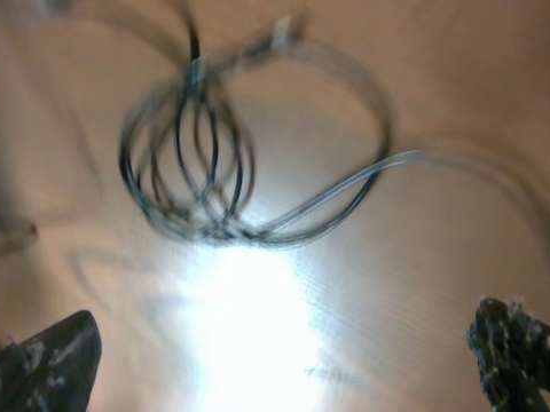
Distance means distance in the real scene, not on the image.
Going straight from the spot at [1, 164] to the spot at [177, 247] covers 20.8cm.
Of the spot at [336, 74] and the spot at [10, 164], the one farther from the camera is the spot at [10, 164].
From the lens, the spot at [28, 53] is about 33.5cm away.
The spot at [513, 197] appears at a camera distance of 24.2cm.
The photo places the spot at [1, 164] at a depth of 36.8cm.
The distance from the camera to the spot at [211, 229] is 31.1cm.
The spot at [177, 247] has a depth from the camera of 32.4cm.
